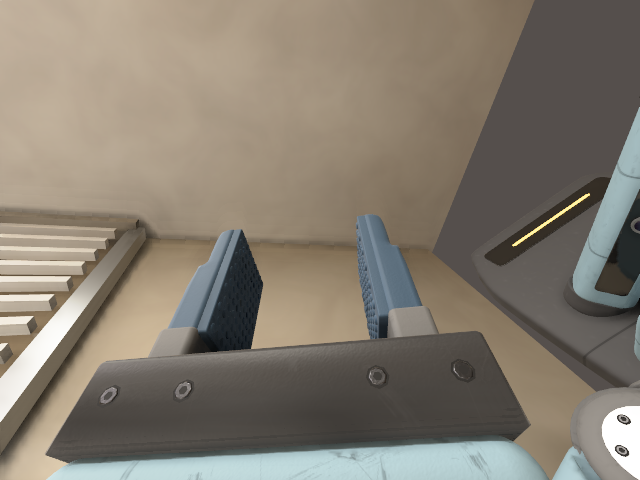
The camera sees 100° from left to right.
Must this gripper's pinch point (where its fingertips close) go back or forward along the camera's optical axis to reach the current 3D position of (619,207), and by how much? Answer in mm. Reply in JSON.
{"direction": "forward", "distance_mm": 229}

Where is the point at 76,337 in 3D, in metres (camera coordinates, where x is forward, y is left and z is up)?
(0.889, 0.802, -0.321)

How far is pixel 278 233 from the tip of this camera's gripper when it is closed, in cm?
162.8

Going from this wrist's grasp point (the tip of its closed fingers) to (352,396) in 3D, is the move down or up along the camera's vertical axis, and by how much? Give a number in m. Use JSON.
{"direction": "down", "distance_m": 0.026}

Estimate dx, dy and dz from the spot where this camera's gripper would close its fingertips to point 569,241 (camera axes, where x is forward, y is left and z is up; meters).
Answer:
(0.426, -0.522, 0.003)

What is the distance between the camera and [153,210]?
4.885 feet

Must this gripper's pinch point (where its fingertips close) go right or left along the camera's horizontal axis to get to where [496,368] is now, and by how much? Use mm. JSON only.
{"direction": "right", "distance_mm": 44}

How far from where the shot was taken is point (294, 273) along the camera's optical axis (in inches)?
58.60

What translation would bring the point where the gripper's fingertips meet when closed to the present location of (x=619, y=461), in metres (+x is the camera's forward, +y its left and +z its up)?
(0.106, -0.270, -0.188)

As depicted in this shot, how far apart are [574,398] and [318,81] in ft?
5.84

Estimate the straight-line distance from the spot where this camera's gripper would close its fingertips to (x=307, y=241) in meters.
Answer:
1.69

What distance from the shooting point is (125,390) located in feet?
0.20

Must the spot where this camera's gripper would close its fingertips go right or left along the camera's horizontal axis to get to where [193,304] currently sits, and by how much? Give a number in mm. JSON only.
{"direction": "left", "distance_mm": 34}

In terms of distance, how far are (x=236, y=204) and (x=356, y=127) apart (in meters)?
0.82

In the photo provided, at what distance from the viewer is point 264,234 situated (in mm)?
1717

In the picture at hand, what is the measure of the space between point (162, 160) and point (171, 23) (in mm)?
593

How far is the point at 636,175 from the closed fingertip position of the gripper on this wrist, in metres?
0.46

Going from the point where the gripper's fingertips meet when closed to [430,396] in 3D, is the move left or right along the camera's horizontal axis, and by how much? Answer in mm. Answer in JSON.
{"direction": "right", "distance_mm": 29}

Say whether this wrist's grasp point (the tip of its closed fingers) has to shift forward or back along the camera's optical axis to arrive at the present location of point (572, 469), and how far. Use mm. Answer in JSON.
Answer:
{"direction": "forward", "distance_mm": 124}

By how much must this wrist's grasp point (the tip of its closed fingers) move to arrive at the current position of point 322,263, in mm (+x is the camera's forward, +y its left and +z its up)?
(1506, -22, -136)
